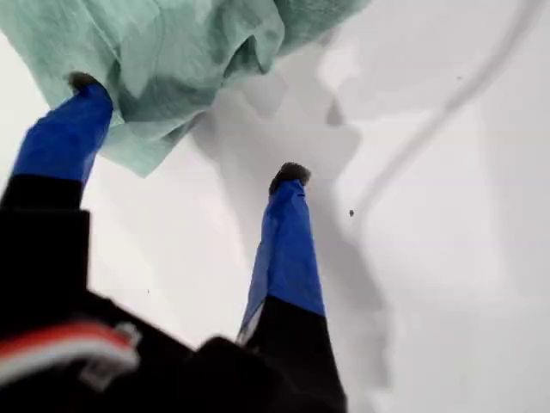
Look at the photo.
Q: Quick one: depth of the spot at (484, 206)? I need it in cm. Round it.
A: around 18 cm
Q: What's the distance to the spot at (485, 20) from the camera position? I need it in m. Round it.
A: around 0.15 m
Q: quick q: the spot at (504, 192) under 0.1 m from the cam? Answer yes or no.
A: no
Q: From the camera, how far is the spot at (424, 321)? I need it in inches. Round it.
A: around 9 in
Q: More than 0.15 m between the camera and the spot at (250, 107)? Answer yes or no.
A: yes
